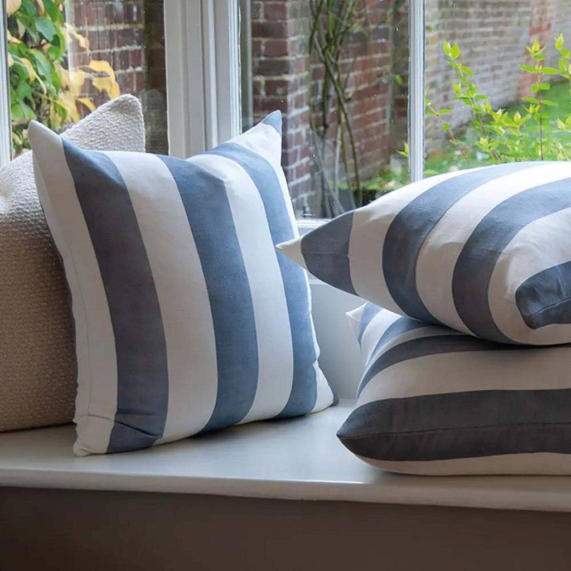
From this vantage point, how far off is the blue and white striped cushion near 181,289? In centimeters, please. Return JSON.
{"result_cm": 205}

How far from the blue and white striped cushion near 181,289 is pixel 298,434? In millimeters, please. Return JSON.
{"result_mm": 308}

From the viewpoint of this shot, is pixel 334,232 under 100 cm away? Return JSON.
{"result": false}

